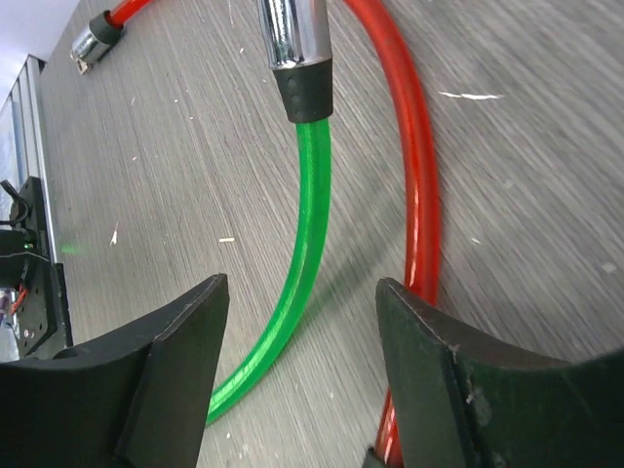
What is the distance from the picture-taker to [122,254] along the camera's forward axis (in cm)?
31.6

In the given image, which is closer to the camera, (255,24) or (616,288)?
(616,288)

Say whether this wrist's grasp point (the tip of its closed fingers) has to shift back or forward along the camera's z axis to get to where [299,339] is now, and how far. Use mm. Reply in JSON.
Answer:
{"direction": "forward", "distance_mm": 47}

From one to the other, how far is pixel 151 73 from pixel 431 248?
28.7cm

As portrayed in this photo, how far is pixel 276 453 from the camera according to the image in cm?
19.7

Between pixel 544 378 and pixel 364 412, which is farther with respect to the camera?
pixel 364 412

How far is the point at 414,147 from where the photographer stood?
0.161 m

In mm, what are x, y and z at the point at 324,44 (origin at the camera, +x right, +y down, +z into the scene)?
(6, -62, 121)

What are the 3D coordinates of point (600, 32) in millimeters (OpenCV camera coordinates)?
(103, -72, 134)

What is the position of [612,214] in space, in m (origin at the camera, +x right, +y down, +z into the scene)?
(0.101, -0.008, 0.126)

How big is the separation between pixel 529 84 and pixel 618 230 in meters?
0.062

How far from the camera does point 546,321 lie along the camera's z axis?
13.3cm

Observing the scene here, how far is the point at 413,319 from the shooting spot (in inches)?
3.90

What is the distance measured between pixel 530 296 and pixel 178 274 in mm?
213

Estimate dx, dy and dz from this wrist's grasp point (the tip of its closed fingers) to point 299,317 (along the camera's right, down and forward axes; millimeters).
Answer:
(-1, 20, 33)

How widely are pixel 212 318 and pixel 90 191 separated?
31.0 centimetres

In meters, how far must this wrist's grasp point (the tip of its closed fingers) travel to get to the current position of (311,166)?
0.045

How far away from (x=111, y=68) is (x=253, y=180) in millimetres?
251

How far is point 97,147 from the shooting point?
369 mm

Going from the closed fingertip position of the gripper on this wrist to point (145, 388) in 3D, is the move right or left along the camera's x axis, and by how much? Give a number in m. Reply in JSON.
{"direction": "left", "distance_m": 0.029}

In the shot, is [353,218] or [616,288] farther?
[353,218]

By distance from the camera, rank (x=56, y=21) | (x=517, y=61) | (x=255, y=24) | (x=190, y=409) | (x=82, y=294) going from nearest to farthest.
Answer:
1. (x=190, y=409)
2. (x=517, y=61)
3. (x=255, y=24)
4. (x=82, y=294)
5. (x=56, y=21)

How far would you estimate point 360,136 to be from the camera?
0.620ft

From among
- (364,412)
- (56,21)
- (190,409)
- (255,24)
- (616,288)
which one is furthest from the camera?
(56,21)

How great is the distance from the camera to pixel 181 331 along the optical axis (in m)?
0.095

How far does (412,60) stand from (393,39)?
1.3 cm

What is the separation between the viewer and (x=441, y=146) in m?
0.163
